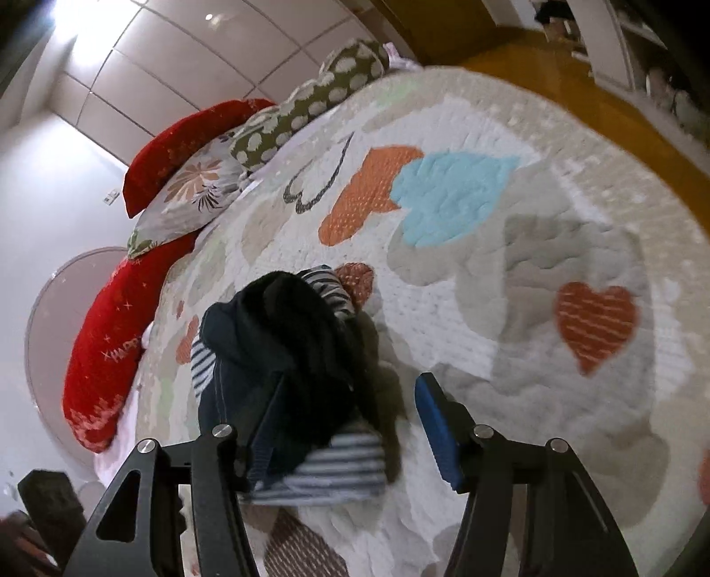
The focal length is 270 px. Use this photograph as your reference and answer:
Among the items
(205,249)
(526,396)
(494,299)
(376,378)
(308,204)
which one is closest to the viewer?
(526,396)

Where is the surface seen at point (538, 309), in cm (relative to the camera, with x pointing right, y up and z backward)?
(8.7, -0.2, -10.5)

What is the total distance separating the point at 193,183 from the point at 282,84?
58.24 inches

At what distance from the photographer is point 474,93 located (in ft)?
0.634

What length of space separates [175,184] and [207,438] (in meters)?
0.781

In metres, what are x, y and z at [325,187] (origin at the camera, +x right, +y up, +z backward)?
(-0.027, 0.129, -0.278)

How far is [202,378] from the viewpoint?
172mm

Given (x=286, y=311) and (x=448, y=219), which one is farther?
(x=448, y=219)

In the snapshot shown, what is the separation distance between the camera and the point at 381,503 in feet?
0.362

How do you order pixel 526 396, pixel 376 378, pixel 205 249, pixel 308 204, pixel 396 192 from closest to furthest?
pixel 526 396, pixel 376 378, pixel 396 192, pixel 308 204, pixel 205 249

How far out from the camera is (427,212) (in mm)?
169

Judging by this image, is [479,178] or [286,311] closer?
[286,311]

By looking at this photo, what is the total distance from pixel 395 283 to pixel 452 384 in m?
0.070

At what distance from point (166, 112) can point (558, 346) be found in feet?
8.009

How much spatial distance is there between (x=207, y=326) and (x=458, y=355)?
5.85 inches

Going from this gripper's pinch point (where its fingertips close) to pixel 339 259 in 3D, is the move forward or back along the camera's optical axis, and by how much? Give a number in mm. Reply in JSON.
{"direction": "forward", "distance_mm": 78}

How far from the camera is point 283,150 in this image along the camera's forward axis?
1.638 feet

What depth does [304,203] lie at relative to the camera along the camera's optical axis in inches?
11.73

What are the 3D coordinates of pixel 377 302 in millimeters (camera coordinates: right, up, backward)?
(16, 2, -165)

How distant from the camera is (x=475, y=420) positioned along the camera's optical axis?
10.4cm

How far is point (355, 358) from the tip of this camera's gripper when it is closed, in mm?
12

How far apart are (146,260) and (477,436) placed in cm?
85.0

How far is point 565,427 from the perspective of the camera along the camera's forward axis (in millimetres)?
77

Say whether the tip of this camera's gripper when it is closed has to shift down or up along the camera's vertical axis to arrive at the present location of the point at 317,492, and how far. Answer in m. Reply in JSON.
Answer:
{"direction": "down", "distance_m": 0.053}

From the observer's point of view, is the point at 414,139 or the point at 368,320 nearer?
the point at 368,320

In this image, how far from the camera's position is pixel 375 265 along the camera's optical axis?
7.06 inches

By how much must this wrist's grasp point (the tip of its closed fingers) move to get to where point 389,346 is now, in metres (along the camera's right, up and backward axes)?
(0.020, 0.014, -0.018)
